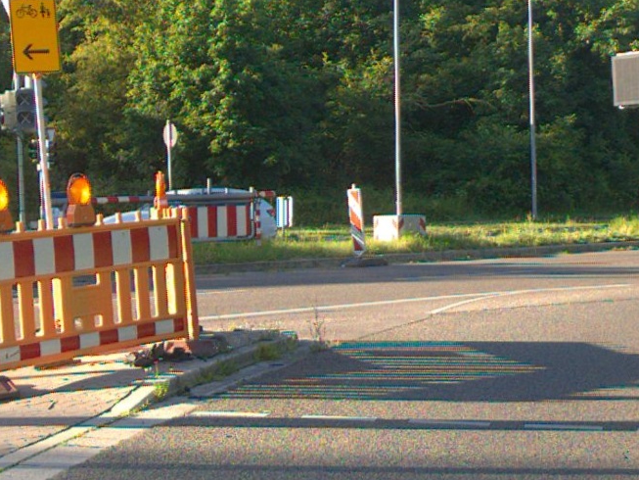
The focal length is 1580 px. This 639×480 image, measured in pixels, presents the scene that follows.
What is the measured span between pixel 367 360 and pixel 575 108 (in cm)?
5308

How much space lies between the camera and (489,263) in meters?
27.3

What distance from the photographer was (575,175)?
206 feet

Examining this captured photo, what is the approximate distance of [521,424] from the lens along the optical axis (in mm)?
9793

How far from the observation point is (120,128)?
194 feet

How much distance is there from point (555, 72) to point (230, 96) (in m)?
14.8

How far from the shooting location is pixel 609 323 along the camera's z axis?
16254 millimetres

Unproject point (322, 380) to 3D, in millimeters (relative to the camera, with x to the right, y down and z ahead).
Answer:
(23, 983, 11639)

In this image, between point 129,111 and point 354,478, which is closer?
point 354,478

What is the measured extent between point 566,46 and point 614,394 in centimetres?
5555

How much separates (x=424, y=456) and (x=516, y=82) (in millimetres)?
55124

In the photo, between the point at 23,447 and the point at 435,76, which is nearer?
the point at 23,447

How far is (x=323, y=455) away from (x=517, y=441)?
120 cm

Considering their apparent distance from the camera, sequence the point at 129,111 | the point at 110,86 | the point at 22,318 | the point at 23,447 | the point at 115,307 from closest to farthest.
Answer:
the point at 23,447 → the point at 22,318 → the point at 115,307 → the point at 129,111 → the point at 110,86

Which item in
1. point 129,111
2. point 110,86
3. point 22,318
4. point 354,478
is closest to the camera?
point 354,478

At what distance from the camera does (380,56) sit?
6710 centimetres

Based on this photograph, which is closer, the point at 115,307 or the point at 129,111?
the point at 115,307

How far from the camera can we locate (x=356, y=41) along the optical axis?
215 ft

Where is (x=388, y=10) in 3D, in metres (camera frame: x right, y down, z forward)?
(2.98, -9.34, 67.06)

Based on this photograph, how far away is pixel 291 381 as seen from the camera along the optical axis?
11.6m

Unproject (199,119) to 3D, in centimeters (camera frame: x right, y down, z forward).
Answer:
(-421, -401, 5497)

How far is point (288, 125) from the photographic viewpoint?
5690 cm

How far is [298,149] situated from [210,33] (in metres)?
5.57
